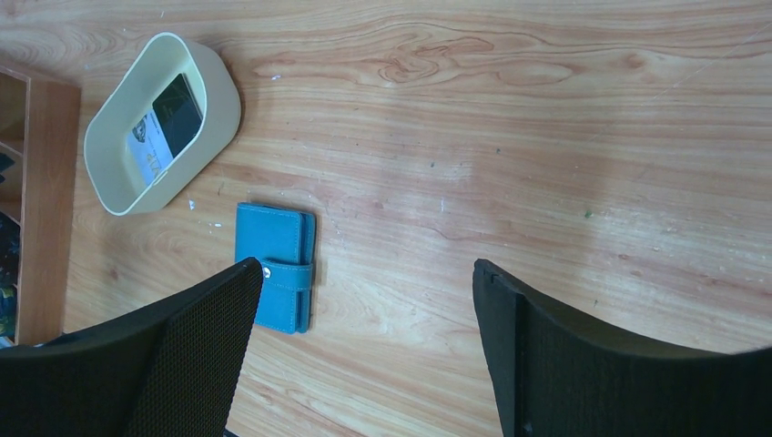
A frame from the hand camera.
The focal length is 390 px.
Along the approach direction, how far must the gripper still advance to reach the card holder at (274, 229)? The card holder at (274, 229) is 121 millimetres ahead.
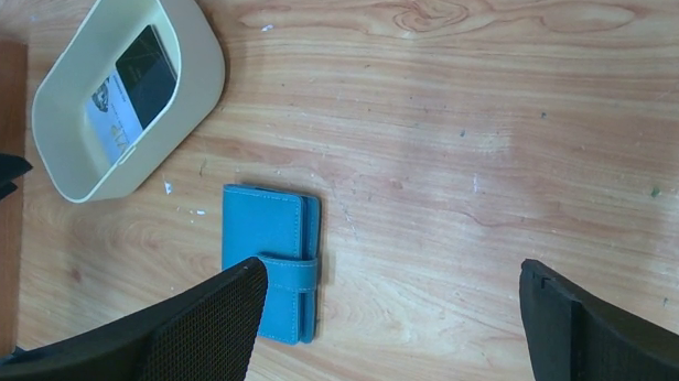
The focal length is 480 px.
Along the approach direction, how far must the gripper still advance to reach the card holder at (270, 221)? The card holder at (270, 221) is 118 millimetres ahead.
